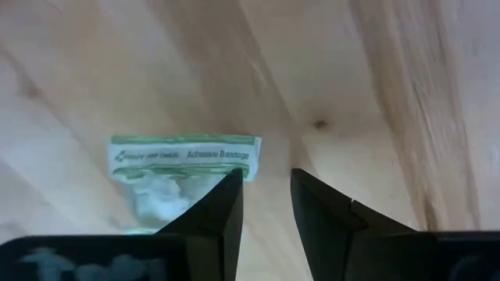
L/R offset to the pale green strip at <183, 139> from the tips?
That's 3.9 cm left.

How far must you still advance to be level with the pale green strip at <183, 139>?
It's 0.6 cm.

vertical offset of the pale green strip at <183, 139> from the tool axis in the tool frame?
That's 1.8 cm up, gripper frame.

